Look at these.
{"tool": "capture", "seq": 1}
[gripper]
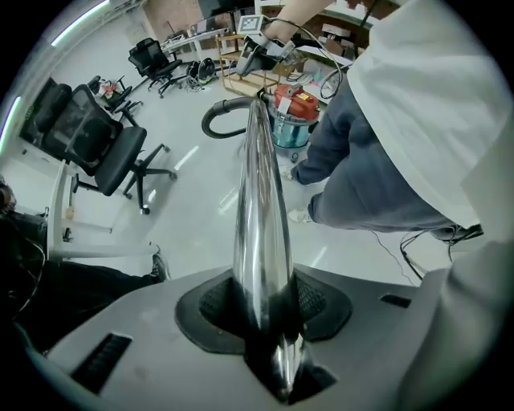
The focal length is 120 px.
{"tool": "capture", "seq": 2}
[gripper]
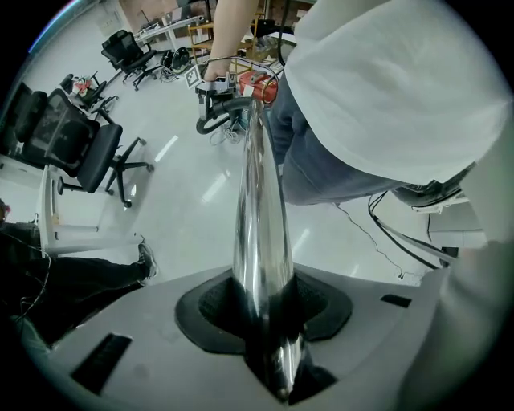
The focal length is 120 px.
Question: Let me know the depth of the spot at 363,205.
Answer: 35.6 inches

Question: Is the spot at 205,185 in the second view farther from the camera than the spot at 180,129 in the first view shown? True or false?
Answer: false

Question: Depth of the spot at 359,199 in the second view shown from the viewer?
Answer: 35.8 inches

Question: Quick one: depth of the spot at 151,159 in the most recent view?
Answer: 33.6 inches

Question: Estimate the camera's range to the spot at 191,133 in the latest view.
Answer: 35.7 inches

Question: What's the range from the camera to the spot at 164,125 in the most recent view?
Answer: 35.8 inches

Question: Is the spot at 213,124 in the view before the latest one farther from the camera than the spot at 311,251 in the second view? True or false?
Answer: true

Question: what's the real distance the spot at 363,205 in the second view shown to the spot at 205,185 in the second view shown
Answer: 52.6 inches

